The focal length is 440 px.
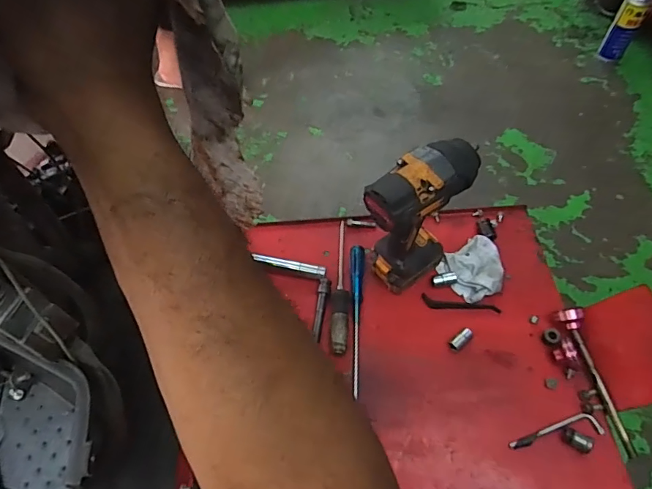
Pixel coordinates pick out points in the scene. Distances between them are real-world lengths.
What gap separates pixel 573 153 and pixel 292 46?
0.859 m

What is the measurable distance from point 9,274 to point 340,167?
34.67 inches

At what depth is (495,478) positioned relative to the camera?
61.8cm

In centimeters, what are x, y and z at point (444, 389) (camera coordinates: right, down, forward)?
(17.6, 21.6, 67.3)

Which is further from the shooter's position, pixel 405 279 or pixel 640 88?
pixel 640 88

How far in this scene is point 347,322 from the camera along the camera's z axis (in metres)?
0.730

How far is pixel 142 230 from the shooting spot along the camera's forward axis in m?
0.185

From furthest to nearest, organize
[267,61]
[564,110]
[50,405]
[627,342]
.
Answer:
[267,61]
[564,110]
[627,342]
[50,405]

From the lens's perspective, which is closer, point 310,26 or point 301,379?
point 301,379

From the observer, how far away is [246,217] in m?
0.327

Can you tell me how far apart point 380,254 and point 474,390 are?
246 millimetres

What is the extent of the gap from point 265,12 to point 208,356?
1.528m

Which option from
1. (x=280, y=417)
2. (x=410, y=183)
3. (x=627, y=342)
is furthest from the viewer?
(x=627, y=342)

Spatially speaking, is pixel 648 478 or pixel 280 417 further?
pixel 648 478

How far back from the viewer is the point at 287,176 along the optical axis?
1.121 meters

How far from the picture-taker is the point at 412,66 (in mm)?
1301

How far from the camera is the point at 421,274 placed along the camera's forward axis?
2.508 ft

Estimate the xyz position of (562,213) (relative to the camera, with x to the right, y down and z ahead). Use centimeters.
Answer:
(52.8, -7.0, 101.8)

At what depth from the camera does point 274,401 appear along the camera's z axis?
19.6cm

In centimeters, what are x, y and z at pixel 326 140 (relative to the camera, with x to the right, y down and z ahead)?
(0.1, -27.5, 116.8)

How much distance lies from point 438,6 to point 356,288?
3.735ft

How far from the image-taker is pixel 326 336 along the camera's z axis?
72.7 cm

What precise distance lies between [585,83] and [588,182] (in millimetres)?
351
